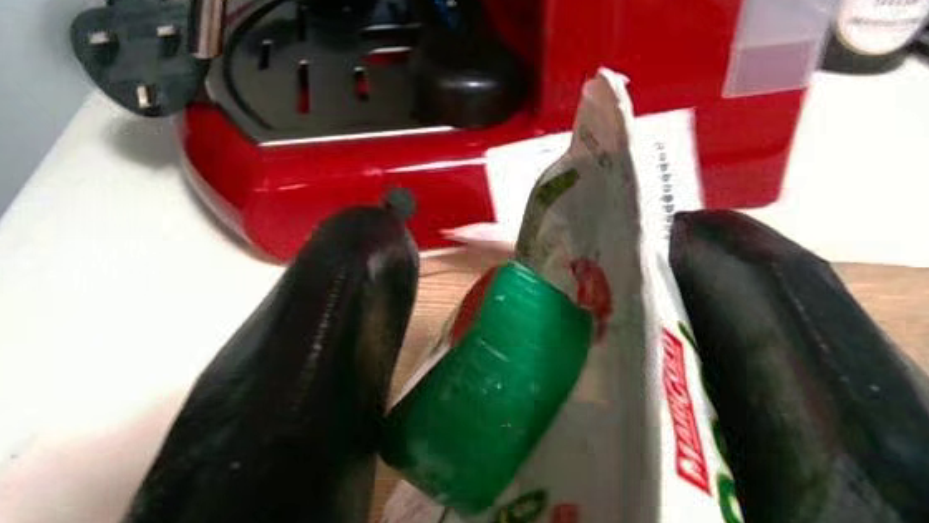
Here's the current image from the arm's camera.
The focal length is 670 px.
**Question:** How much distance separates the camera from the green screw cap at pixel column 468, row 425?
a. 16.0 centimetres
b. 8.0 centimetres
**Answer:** b. 8.0 centimetres

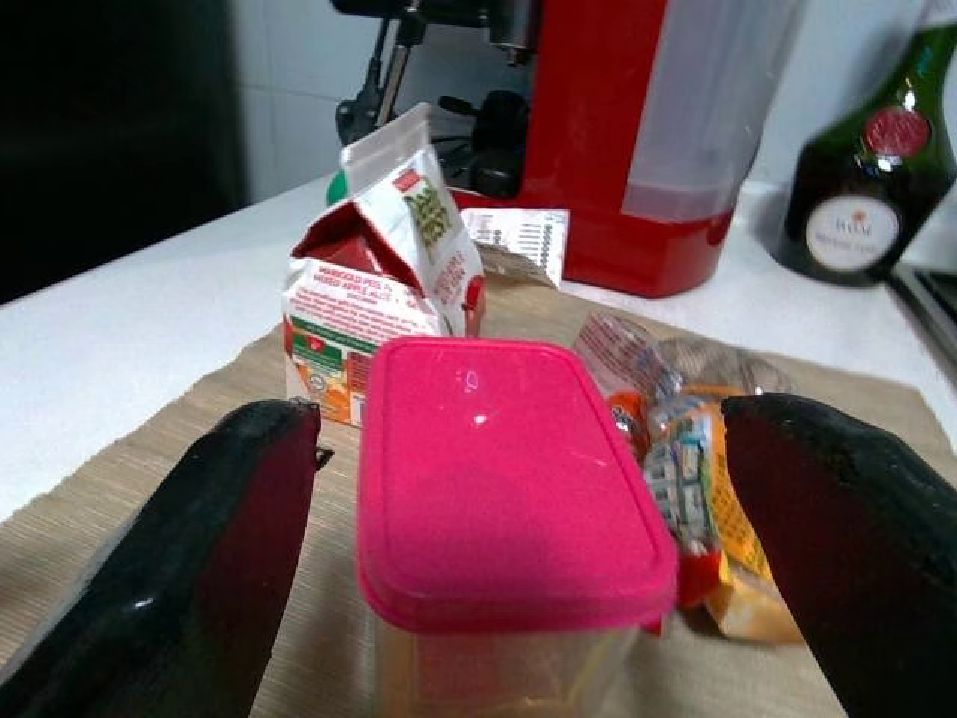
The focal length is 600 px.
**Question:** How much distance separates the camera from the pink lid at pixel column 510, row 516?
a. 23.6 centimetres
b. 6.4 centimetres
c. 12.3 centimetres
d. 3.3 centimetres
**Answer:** c. 12.3 centimetres

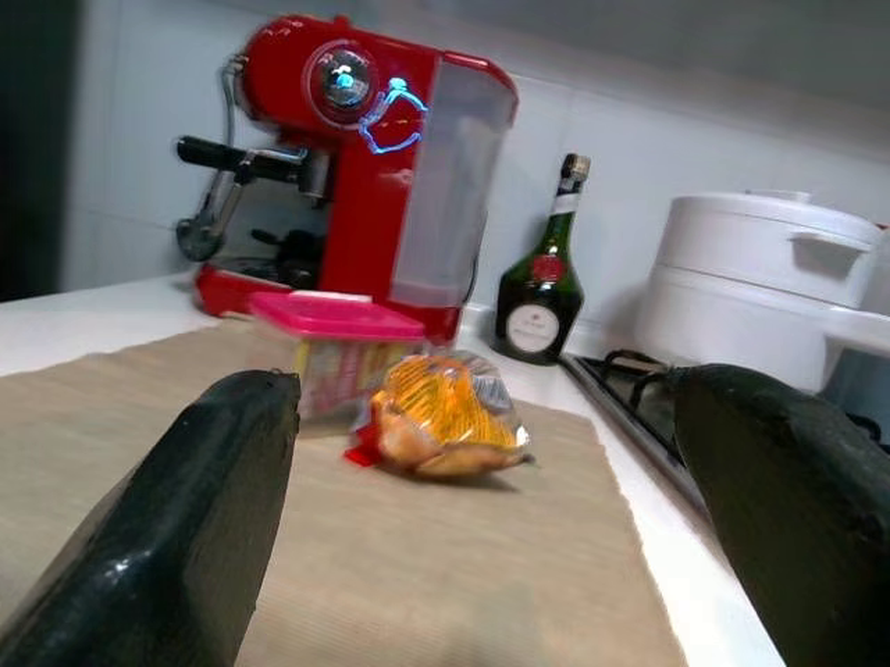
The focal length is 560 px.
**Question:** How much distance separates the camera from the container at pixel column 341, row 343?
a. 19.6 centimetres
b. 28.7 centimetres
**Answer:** b. 28.7 centimetres

